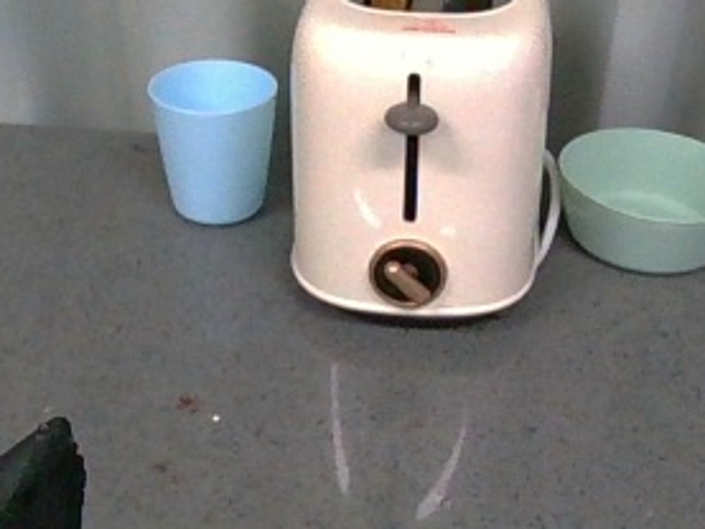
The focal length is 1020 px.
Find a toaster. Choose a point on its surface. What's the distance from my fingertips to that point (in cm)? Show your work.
Where the fingertips would meet: pixel (487, 458), depth ≈ 10.2 cm
Toaster: pixel (418, 103), depth ≈ 46.3 cm
Ahead = object depth - fingertip depth = 46.3 - 10.2 = 36.1 cm
Right of the fingertips ≈ 0.0 cm
Down from the fingertips ≈ -8.6 cm
Straight-line distance = sqrt(ahead^2 + right^2 + down^2) = sqrt(36.1^2 + 0.0^2 + (-8.6)^2) = 37.1 cm
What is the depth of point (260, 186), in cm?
64.6
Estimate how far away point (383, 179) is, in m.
0.493
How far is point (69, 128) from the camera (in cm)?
77.5
